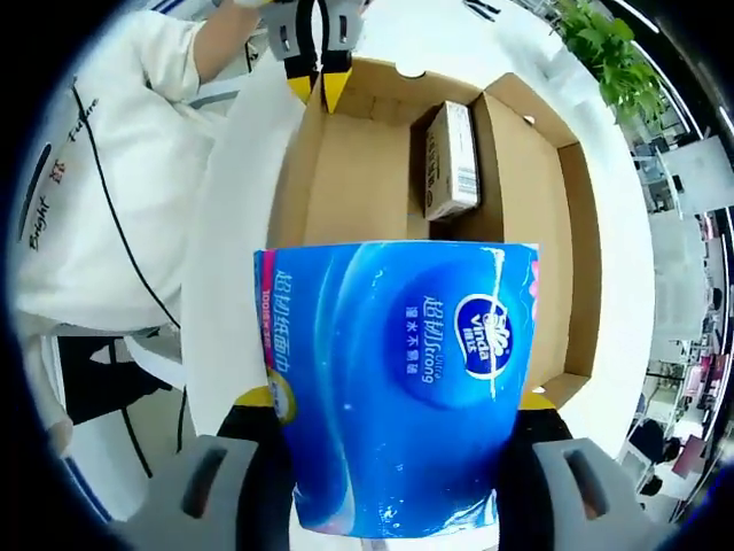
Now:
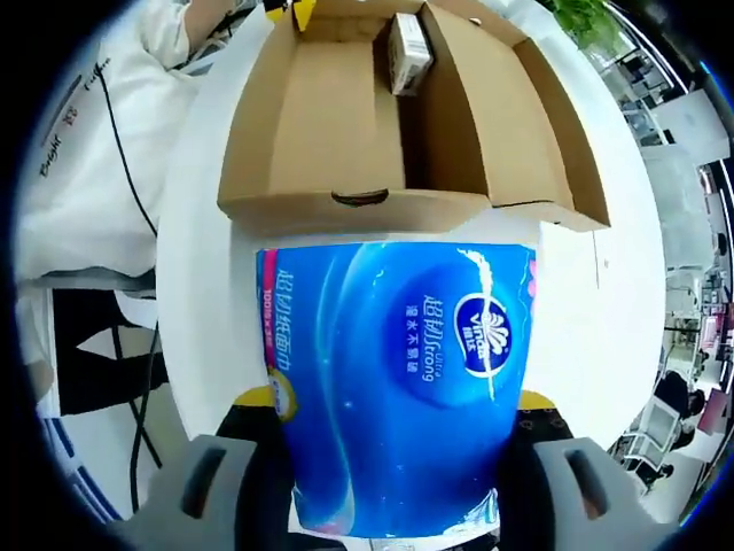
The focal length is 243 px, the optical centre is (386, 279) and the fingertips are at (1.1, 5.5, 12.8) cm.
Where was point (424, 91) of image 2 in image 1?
[460, 222]
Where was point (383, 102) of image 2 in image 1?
[416, 223]
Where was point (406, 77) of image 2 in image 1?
[445, 212]
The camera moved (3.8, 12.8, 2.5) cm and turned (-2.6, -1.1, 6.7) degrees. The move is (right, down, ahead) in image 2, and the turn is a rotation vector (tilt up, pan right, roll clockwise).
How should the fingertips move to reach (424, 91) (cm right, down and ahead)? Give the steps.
Match in image 1: (460, 222)
Lens distortion: too large to triangulate
Depth by eye ≈ 18.9 cm
Right of the camera ≈ 3.9 cm
Down from the camera ≈ -19.1 cm
Offset = (right, down, depth) − fingertips = (3.9, -19.1, 18.9) − (1.1, 5.5, 12.8) = (2.8, -24.6, 6.1) cm
Between the fingers? no
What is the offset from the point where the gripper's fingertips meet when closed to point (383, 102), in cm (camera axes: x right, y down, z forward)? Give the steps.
Match in image 1: (416, 223)
Lens distortion: too large to triangulate
Depth by eye ≈ 21.2 cm
Right of the camera ≈ -0.3 cm
Down from the camera ≈ -19.2 cm
Offset = (right, down, depth) − fingertips = (-0.3, -19.2, 21.2) − (1.1, 5.5, 12.8) = (-1.4, -24.7, 8.4) cm
Between the fingers? no
